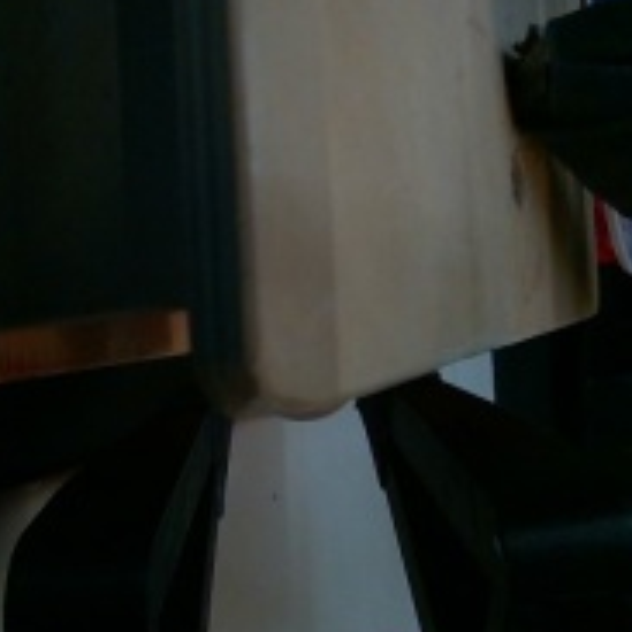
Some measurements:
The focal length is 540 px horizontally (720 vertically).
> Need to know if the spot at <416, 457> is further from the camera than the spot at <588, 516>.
yes
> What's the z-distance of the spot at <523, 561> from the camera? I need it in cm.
around 7.4 centimeters
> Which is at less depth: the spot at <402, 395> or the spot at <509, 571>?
the spot at <509, 571>
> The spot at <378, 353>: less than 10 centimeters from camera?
yes
